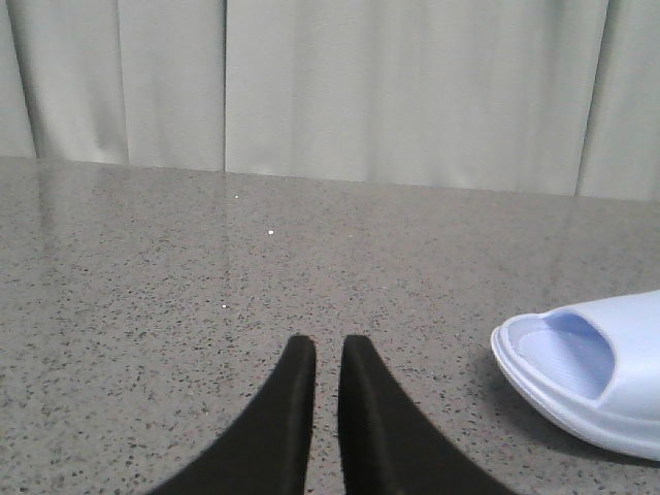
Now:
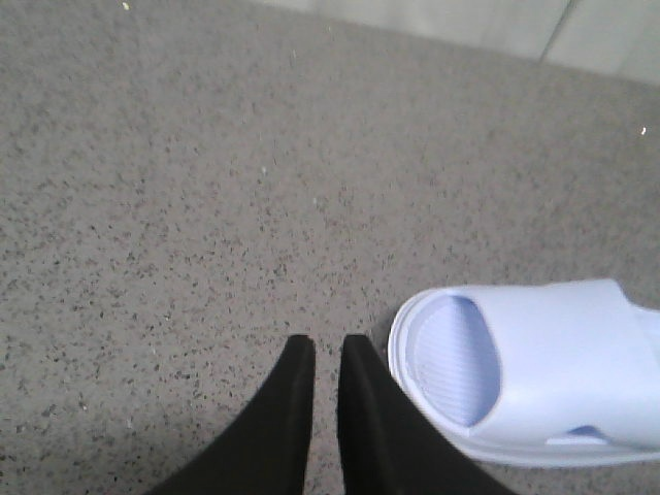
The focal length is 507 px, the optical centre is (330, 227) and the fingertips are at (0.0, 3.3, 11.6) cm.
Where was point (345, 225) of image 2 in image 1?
[427, 295]
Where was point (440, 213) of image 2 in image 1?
[516, 287]
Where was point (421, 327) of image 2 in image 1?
[520, 338]
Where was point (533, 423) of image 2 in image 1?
out of view
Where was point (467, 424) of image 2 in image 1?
[590, 397]
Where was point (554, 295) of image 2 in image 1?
[656, 297]
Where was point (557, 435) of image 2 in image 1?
out of view
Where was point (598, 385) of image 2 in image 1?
out of view
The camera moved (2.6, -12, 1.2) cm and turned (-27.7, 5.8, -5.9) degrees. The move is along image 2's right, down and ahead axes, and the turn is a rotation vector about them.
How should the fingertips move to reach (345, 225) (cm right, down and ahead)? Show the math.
Match in image 1: (427, 295)
Lens distortion: small
With the camera's turn undone = (427, 295) rotated by (27.7, -5.8, 5.9) degrees = (383, 51)
Disparity in y = 51 − 225 = -174 px
Pixels from centre = 51 − 227 = -176 px
Depth = (focal length × move down − pixels from centre × move ahead) / disparity = (507 × (-12) − (-176) × 1.2) / (-174) = (-6084 − (-211.2)) / (-174) = -5872.8 / (-174) = 33.8 cm
Right of the camera = (x − centre x) × depth / focal length = (345 − 330) × 33.8 / 507 = 1.0 cm
Down from the camera = (y − centre y) × depth / focal length = (225 − 227) × 33.8 / 507 = -0.1 cm
Offset = (right, down, depth) − fingertips = (1.0, -0.1, 33.8) − (0.0, 3.3, 11.6) = (1.0, -3.4, 22.2) cm
Between the fingers? no
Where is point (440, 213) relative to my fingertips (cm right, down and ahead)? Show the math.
Match in image 1: (516, 287)
Lens distortion: small
With the camera's turn undone = (516, 287) rotated by (27.7, -5.8, 5.9) degrees = (473, 53)
Disparity in y = 53 − 213 = -160 px
Pixels from centre = 53 − 227 = -174 px
Depth = (focal length × move down − pixels from centre × move ahead) / disparity = (507 × (-12) − (-174) × 1.2) / (-160) = (-6084 − (-208.8)) / (-160) = -5875.2 / (-160) = 36.7 cm
Right of the camera = (x − centre x) × depth / focal length = (440 − 330) × 36.7 / 507 = 8.0 cm
Down from the camera = (y − centre y) × depth / focal length = (213 − 227) × 36.7 / 507 = -1.0 cm
Offset = (right, down, depth) − fingertips = (8.0, -1.0, 36.7) − (0.0, 3.3, 11.6) = (8.0, -4.3, 25.1) cm
Between the fingers? no
